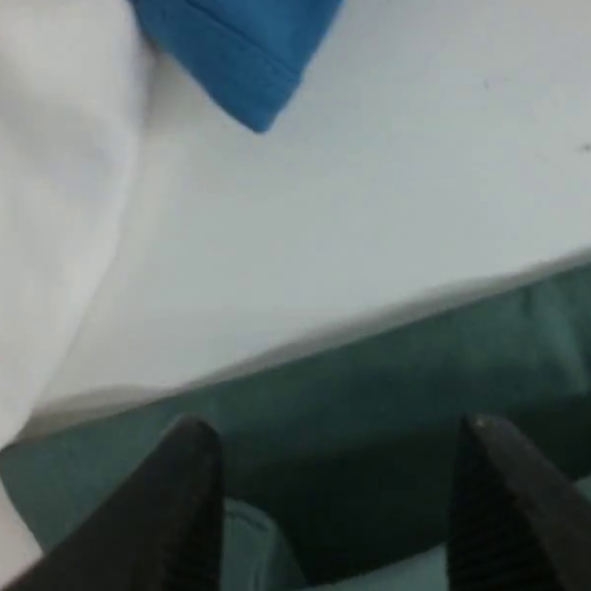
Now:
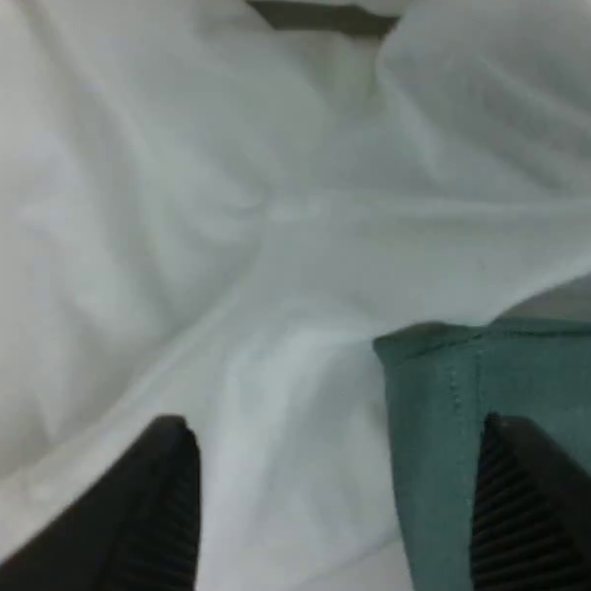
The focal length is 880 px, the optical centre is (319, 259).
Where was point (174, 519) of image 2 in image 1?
on the gripper
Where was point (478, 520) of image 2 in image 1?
on the gripper
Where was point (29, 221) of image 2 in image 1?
out of view
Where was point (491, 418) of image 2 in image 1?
on the gripper
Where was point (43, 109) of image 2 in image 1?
out of view
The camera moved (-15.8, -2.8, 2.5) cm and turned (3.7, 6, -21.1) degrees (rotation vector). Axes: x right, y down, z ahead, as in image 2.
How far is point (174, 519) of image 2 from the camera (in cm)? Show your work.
Same point in image 1: it moves with the camera, so can't triangulate
Estimated depth ≈ 10.1 cm
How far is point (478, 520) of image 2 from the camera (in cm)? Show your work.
Same point in image 1: it moves with the camera, so can't triangulate
Estimated depth ≈ 11.6 cm
